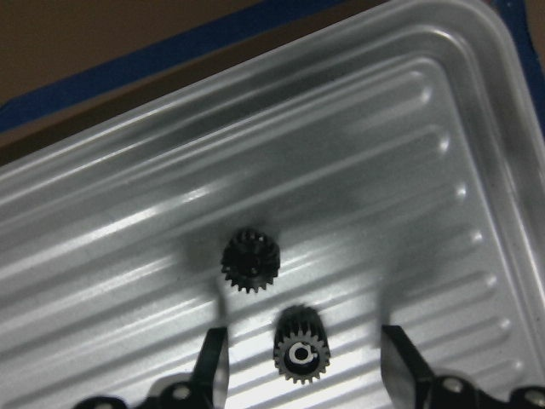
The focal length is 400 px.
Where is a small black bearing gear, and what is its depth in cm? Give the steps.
Position in the image: (250, 260)
Edges: (236, 284), (267, 236)
Apparent size = √((267 - 236)² + (284 - 236)²) = 57 px
Real size ≈ 2.0 cm
Depth = focal length × real size / apparent size = 400 × 2.0 / 57 = 14.0 cm
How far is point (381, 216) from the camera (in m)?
0.15
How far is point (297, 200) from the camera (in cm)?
14.9
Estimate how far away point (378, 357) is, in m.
0.16
